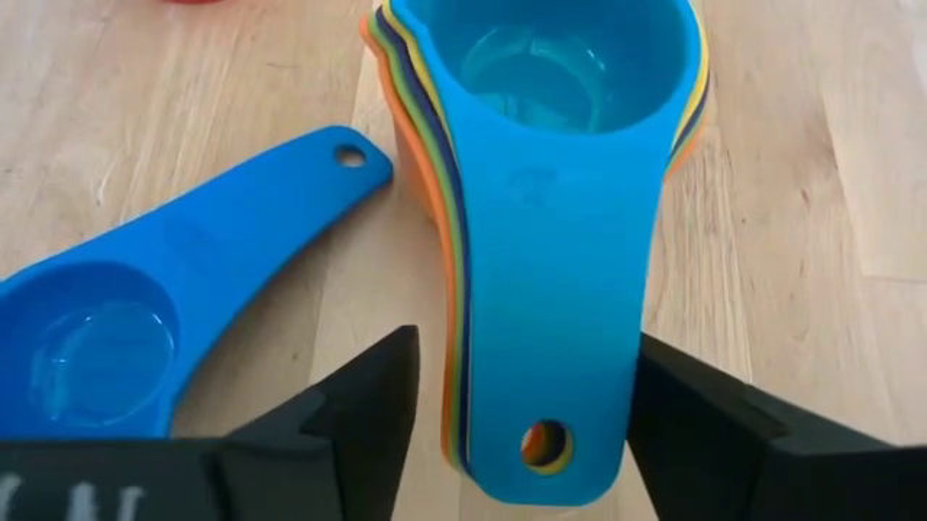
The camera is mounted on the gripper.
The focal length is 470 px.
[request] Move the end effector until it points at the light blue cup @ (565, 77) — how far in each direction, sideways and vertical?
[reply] Right: 0.016 m, then up: 0.059 m.
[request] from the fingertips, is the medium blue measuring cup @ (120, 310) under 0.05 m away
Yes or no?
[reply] No.
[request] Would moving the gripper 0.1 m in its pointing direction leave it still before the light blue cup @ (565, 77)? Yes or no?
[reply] No.
